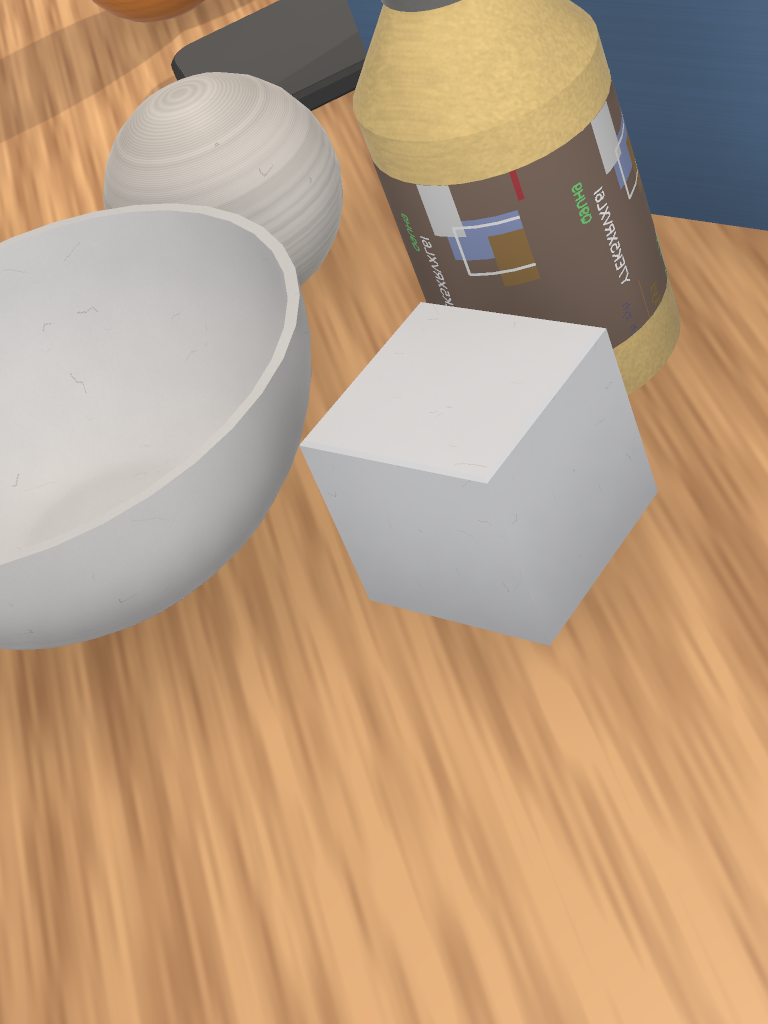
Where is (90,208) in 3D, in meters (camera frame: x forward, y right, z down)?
(0.668, -0.095, -0.098)

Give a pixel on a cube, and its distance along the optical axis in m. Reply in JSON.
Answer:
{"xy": [484, 468], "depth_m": 0.425}

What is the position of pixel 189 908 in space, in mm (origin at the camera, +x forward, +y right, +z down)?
(431, -41, 83)

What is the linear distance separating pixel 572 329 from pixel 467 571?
0.057m

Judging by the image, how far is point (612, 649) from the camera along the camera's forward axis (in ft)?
1.467

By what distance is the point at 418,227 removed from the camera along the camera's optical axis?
48.5cm

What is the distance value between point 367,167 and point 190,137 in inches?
3.79

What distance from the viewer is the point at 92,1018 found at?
41.8 centimetres

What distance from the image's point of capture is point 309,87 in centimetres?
66.4

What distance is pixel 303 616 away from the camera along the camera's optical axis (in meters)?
0.488

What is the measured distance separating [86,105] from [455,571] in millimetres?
335

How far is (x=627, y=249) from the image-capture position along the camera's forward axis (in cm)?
49.1

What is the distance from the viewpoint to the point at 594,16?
1.726 ft

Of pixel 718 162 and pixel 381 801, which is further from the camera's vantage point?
pixel 718 162

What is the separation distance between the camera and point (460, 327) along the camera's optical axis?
18.29 inches

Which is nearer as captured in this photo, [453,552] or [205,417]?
[453,552]

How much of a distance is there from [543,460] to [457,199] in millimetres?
71
